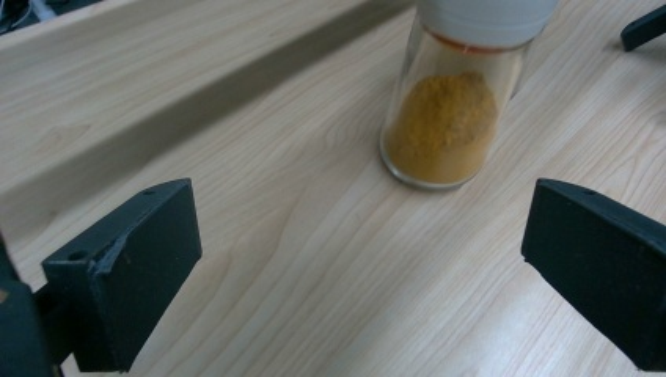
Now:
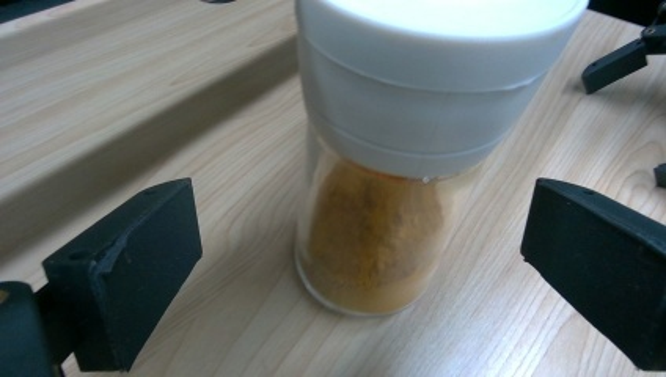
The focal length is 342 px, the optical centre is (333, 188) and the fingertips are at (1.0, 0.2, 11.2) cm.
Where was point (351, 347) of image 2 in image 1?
[420, 210]
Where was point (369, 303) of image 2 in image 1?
[438, 173]
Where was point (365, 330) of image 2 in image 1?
[431, 200]
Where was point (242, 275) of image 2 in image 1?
[338, 163]
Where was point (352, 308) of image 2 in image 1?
[424, 179]
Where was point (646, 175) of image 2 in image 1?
out of view
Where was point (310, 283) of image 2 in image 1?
[392, 163]
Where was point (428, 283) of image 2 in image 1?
[485, 162]
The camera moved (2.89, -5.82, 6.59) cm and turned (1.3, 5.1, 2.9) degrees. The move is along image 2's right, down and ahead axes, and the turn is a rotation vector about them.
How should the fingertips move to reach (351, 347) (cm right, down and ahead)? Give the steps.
Same point in image 1: (420, 210)
Lens distortion: small
Without the rotation = (420, 210) rotated by (-1.3, -5.1, -2.9) degrees = (390, 214)
Disparity in y = 214 - 347 = -133 px
Pixels from centre = 214 - 188 = 26 px
Depth = (focal length * move down - pixels from centre * move ahead) / disparity = (342 * (-5.82) - 26 * 6.59) / (-133) = (-1990.44 - 171.34) / (-133) = -2161.78 / (-133) = 16.3 cm
Right of the camera = (x - centre x) * depth / focal length = (351 - 333) * 16.3 / 342 = 0.9 cm
Down from the camera = (y - centre y) * depth / focal length = (347 - 188) * 16.3 / 342 = 7.6 cm
Offset = (right, down, depth) - fingertips = (0.9, 7.6, 16.3) - (1.0, 0.2, 11.2) = (-0.1, 7.4, 5.1) cm
Between the fingers? no
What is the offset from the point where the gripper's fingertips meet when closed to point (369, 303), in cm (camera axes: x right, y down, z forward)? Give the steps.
Same point in image 1: (438, 173)
Lens distortion: small
Without the rotation = (438, 173) rotated by (-1.3, -5.1, -2.9) degrees = (405, 177)
Disparity in y = 177 - 303 = -126 px
Pixels from centre = 177 - 188 = -11 px
Depth = (focal length * move down - pixels from centre * move ahead) / disparity = (342 * (-5.82) - (-11) * 6.59) / (-126) = (-1990.44 - (-72.49)) / (-126) = -1917.95 / (-126) = 15.2 cm
Right of the camera = (x - centre x) * depth / focal length = (369 - 333) * 15.2 / 342 = 1.6 cm
Down from the camera = (y - centre y) * depth / focal length = (303 - 188) * 15.2 / 342 = 5.1 cm
Offset = (right, down, depth) - fingertips = (1.6, 5.1, 15.2) - (1.0, 0.2, 11.2) = (0.6, 4.9, 4.0) cm
Between the fingers? no
